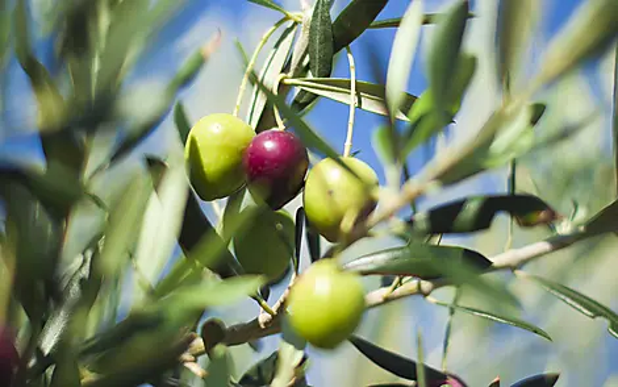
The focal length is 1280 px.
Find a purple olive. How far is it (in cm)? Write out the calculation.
Position in the image: (275, 167)
Opposite edges: (274, 209), (276, 129)
Span in pixels = √((276 − 274)² + (209 − 129)²) = 80 px
Actual span ≈ 2.1 cm
Distance from the camera = focal length × actual span ÷ span in pixels = 1280 × 2.1 ÷ 80 = 33.6 cm
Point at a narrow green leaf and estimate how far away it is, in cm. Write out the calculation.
Position in the image: (416, 261)
Opposite edges: (343, 265), (491, 261)
Span in pixels = √((491 − 343)² + (265 − 261)²) = 148 px
Actual span ≈ 3.3 cm
Distance from the camera = focal length × actual span ÷ span in pixels = 1280 × 3.3 ÷ 148 = 28.5 cm
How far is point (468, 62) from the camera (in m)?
0.25
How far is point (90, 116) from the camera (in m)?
0.22
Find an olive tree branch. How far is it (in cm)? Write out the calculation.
Position in the image: (404, 290)
Opposite edges: (191, 353), (597, 234)
Span in pixels = √((597 − 191)² + (353 − 234)²) = 423 px
Actual span ≈ 11.3 cm
Distance from the camera = focal length × actual span ÷ span in pixels = 1280 × 11.3 ÷ 423 = 34.2 cm
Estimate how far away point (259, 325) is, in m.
0.33
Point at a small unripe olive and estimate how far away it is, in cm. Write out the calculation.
Position in the image: (326, 304)
Opposite edges: (318, 346), (333, 261)
Span in pixels = √((333 − 318)² + (346 − 261)²) = 86 px
Actual span ≈ 1.8 cm
Distance from the camera = focal length × actual span ÷ span in pixels = 1280 × 1.8 ÷ 86 = 26.8 cm
